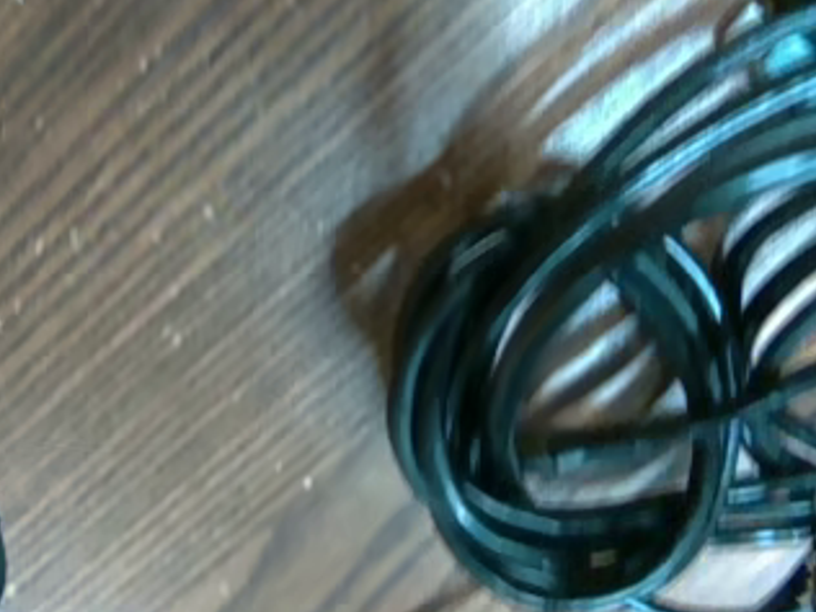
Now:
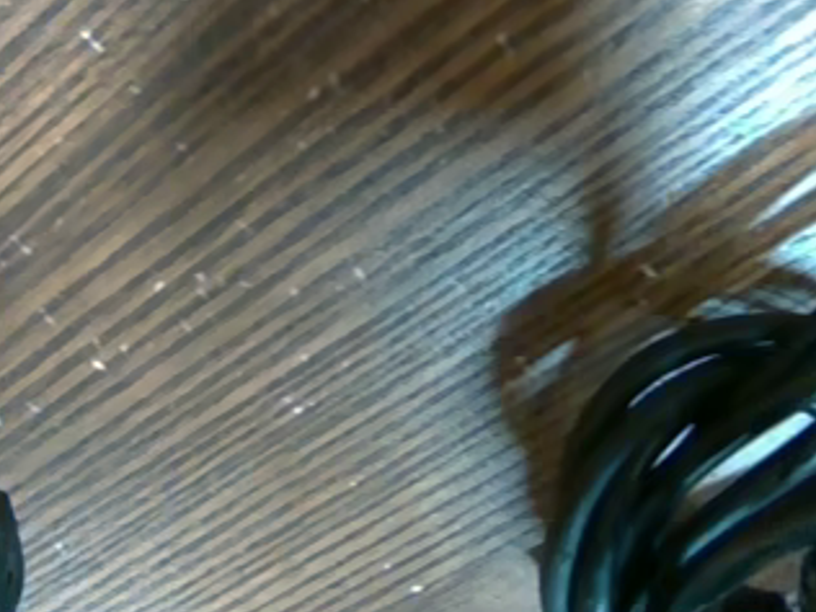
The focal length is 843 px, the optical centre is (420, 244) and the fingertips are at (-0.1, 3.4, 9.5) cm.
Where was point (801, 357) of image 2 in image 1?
[559, 220]
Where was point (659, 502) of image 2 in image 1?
[472, 355]
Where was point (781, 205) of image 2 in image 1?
[539, 108]
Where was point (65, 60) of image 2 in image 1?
out of view
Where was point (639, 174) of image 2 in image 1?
[422, 97]
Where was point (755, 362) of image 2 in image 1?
[526, 232]
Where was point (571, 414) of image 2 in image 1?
[397, 302]
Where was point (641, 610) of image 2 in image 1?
[477, 451]
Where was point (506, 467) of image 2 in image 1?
[362, 363]
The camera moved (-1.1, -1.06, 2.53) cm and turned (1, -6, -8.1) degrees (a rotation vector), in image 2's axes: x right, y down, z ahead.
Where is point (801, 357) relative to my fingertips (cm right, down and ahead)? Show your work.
Match in image 1: (559, 220)
Lens distortion: small
Without the rotation = (559, 220) rotated by (-1, 6, 8.1) degrees = (652, 261)
Shift in x = 652 − 801 = -149 px
Pixels from centre = 652 − 420 = 232 px
Depth = (focal length × move right − pixels from centre × move ahead) ÷ shift = (843 × (-1.1) − 232 × 2.53) ÷ (-149) = (-927.3 − 586.96) ÷ (-149) = -1514.26 ÷ (-149) = 10.2 cm
Right of the camera = (x − centre x) × depth ÷ focal length = (801 − 420) × 10.2 ÷ 843 = 4.6 cm
Down from the camera = (y − centre y) × depth ÷ focal length = (357 − 244) × 10.2 ÷ 843 = 1.4 cm
Offset = (right, down, depth) − fingertips = (4.6, 1.4, 10.2) − (-0.1, 3.4, 9.5) = (4.7, -2.0, 0.7) cm
Between the fingers? maybe
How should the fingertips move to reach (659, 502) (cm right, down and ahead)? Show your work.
Match in image 1: (472, 355)
Lens distortion: small
Without the rotation = (472, 355) rotated by (-1, 6, 8.1) degrees = (544, 384)
Shift in y = 384 − 502 = -118 px
Pixels from centre = 384 − 244 = 140 px
Depth = (focal length × move down − pixels from centre × move ahead) ÷ shift = (843 × (-1.06) − 140 × 2.53) ÷ (-118) = (-893.58 − 354.2) ÷ (-118) = -1247.78 ÷ (-118) = 10.6 cm
Right of the camera = (x − centre x) × depth ÷ focal length = (659 − 420) × 10.6 ÷ 843 = 3.0 cm
Down from the camera = (y − centre y) × depth ÷ focal length = (502 − 244) × 10.6 ÷ 843 = 3.2 cm
Offset = (right, down, depth) − fingertips = (3.0, 3.2, 10.6) − (-0.1, 3.4, 9.5) = (3.1, -0.2, 1.1) cm
Between the fingers? maybe
